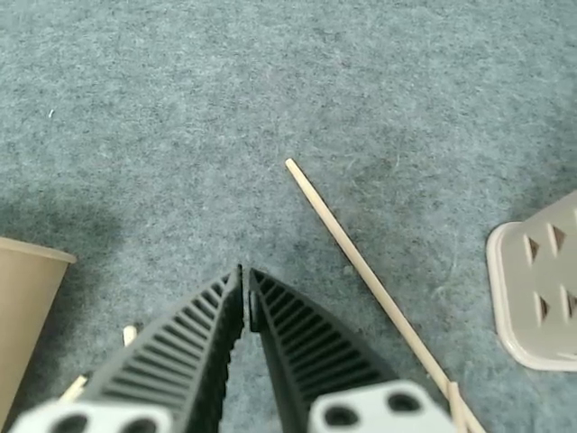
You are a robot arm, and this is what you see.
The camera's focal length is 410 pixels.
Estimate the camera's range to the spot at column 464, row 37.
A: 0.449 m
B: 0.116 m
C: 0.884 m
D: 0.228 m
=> D
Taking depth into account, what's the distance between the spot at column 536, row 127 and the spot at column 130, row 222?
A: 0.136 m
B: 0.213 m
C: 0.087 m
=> B
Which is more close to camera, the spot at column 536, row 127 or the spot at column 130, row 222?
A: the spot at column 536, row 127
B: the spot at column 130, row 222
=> B
